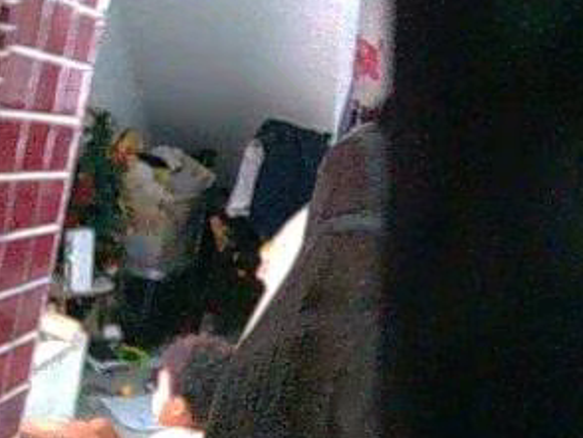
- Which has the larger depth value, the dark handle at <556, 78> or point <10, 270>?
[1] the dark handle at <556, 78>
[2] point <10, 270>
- 2
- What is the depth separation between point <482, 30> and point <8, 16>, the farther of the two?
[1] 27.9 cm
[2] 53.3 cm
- 2
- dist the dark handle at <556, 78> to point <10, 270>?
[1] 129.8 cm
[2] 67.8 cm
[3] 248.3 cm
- 2
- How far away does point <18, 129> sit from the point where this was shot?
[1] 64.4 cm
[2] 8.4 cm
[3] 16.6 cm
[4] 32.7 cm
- 1
